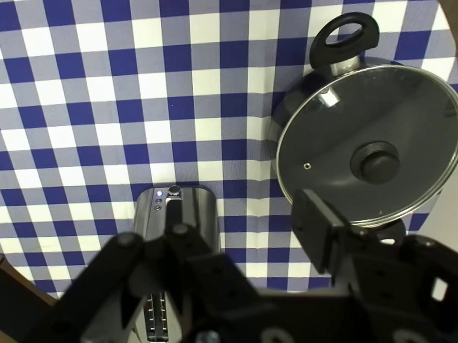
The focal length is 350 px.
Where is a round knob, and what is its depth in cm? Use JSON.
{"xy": [380, 165], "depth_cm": 43.7}
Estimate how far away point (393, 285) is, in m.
0.092
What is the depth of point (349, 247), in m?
0.118
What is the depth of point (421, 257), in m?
0.113
